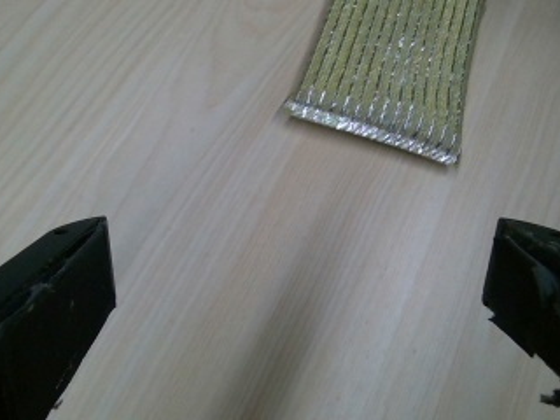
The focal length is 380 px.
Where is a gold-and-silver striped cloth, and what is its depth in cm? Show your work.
Location: (380, 91)
Opposite edges: (314, 57), (466, 82)
Size in the image = √((466 - 314)² + (82 - 57)²) = 154 px
Real size ≈ 9.0 cm
Distance from the camera = focal length × real size / size in the image = 380 × 9.0 / 154 = 22.2 cm
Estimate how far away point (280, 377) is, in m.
0.165
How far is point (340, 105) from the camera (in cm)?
21.0
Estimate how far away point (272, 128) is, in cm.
20.5
